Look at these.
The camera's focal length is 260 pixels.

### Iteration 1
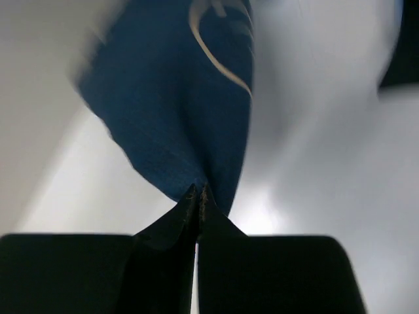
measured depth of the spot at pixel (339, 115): 40 centimeters
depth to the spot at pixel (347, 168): 39 centimeters
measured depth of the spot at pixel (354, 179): 39 centimeters
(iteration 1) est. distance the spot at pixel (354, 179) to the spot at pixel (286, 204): 11 centimeters
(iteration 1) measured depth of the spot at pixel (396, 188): 37 centimeters

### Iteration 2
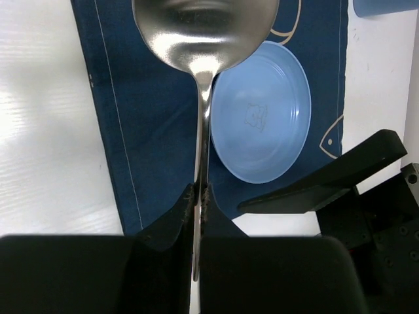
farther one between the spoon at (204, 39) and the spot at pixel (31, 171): the spot at pixel (31, 171)
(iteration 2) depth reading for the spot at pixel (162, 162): 32 centimeters
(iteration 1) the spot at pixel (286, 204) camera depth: 41 centimeters
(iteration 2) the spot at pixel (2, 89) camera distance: 22 centimeters
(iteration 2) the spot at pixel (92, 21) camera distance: 25 centimeters
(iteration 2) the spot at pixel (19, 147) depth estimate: 23 centimeters
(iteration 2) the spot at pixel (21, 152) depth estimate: 24 centimeters
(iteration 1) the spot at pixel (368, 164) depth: 38 centimeters
